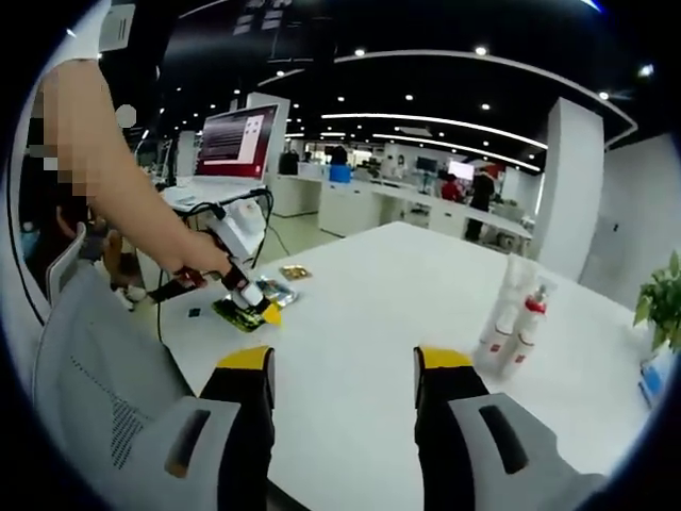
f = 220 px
Q: Please report how much more distance separates the camera from pixel (269,174) than from pixel (367,355). Give it in m.
A: From the viewpoint, pixel (269,174) is farther than pixel (367,355) by approximately 3.69 m.
Q: What distance is pixel (410,301) from the camera at (m)?
A: Seen from the camera, pixel (410,301) lies at a depth of 0.46 m.
Q: which is nearer, pixel (404,215) or pixel (303,130)
A: When pixel (404,215) and pixel (303,130) are compared by distance to the camera, the closer is pixel (404,215).
Q: In this picture, how far from the camera is pixel (438,336) (m)?
A: From the lens, pixel (438,336) is about 0.36 m away.
